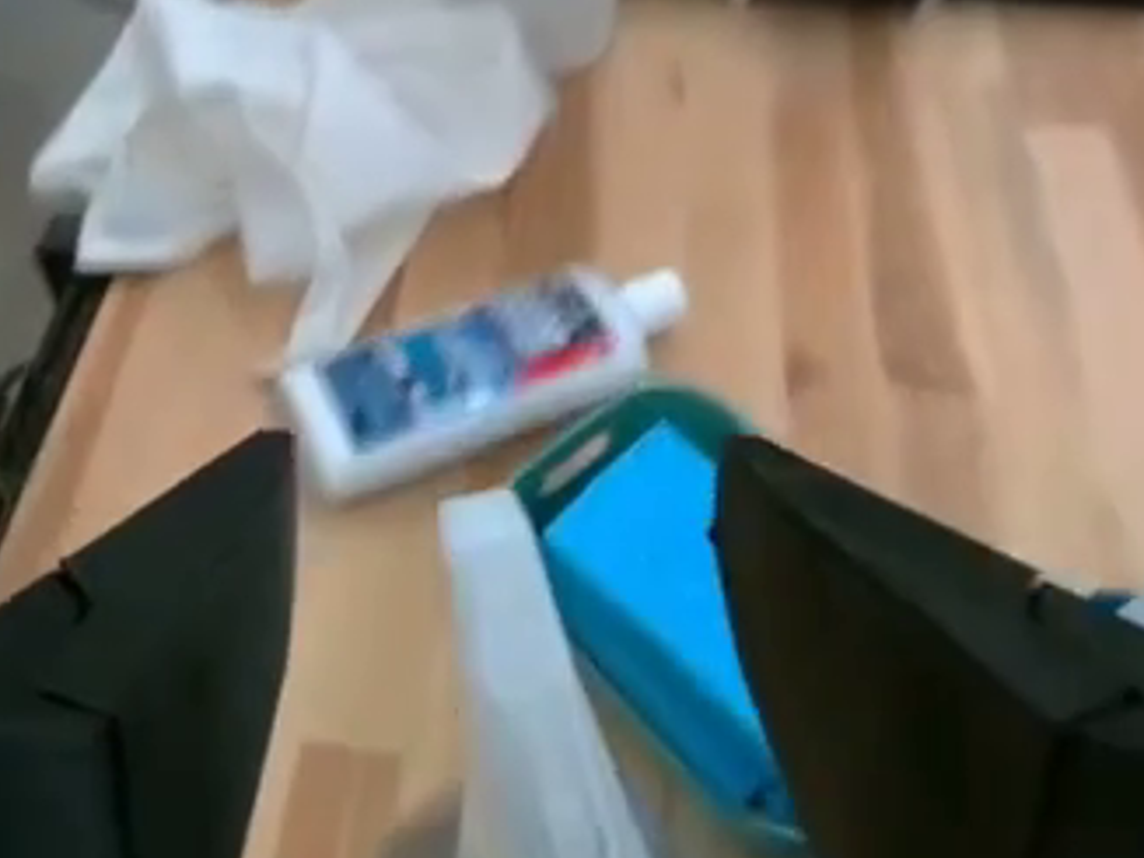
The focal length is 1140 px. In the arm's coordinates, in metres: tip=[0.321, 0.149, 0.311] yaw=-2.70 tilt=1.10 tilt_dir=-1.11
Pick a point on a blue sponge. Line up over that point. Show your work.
Blue sponge: pixel (624, 541)
Spot straight below the gripper: (500, 762)
Offset right in the picture ≈ 0.053 m
Offset up in the picture ≈ 0.135 m
Picture right, in the arm's axes = (cos(yaw), sin(yaw)) = (cos(-2.70), sin(-2.70)) = (-0.904, -0.427)
Picture up, in the arm's axes = (-sin(yaw), cos(yaw)) = (0.427, -0.904)
Move = offset right · picture right + offset up · picture up = 0.053 · (-0.904, -0.427) + 0.135 · (0.427, -0.904) = (0.010, -0.145) m
Goal = tip + move = (0.321, 0.149) + (0.010, -0.145) = (0.331, 0.004) m
Length of the move = √(0.010² + (-0.145)²) = 0.145 m
Already lined up (within 0.02 m)? 0.145 ≥ 0.02, so no
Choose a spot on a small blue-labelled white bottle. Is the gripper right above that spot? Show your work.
Small blue-labelled white bottle: pixel (428, 390)
Spot straight below the gripper: (500, 762)
Offset right in the picture ≈ -0.013 m
Offset up in the picture ≈ 0.225 m
Picture right, in the arm's axes = (cos(yaw), sin(yaw)) = (cos(-2.70), sin(-2.70)) = (-0.904, -0.427)
Picture up, in the arm's axes = (-sin(yaw), cos(yaw)) = (0.427, -0.904)
Move = offset right · picture right + offset up · picture up = -0.013 · (-0.904, -0.427) + 0.225 · (0.427, -0.904) = (0.108, -0.198) m
Goal = tip + move = (0.321, 0.149) + (0.108, -0.198) = (0.429, -0.049) m
Length of the move = √(0.108² + (-0.198)²) = 0.226 m
Lined up (within 0.02 m)? 0.226 ≥ 0.02, so no
